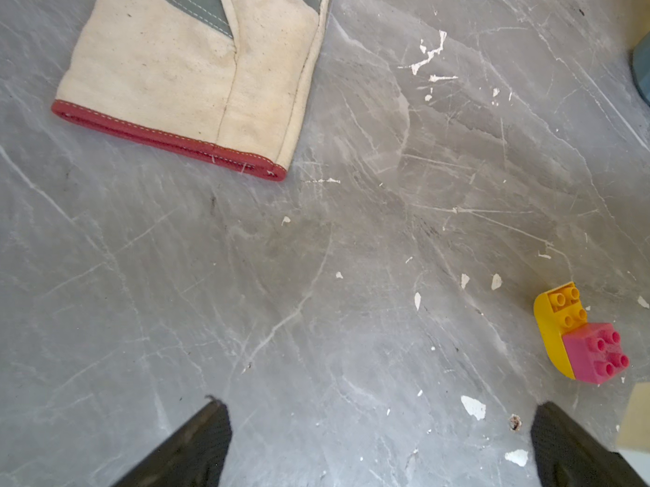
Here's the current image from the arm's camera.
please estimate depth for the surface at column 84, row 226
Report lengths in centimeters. 20.0 centimeters
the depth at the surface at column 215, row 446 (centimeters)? 10.4 centimeters
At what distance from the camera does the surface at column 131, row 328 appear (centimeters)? 19.3 centimeters
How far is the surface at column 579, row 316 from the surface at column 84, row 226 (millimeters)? 332 millimeters
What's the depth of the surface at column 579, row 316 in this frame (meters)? 0.212 meters
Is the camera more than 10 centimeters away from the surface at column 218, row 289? yep
